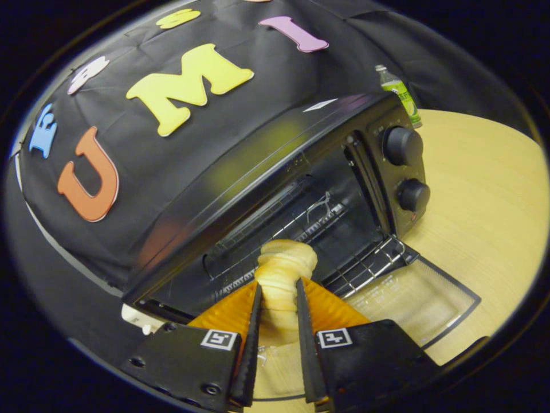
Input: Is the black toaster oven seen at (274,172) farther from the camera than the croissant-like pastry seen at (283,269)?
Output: no
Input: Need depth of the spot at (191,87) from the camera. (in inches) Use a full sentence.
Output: The spot at (191,87) lies at roughly 15.7 inches from the camera.
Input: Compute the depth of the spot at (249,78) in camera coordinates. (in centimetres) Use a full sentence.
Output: The distance between the lens and the spot at (249,78) is 43.3 centimetres.
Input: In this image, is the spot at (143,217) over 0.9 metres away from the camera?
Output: no
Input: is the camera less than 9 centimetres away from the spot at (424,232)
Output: no
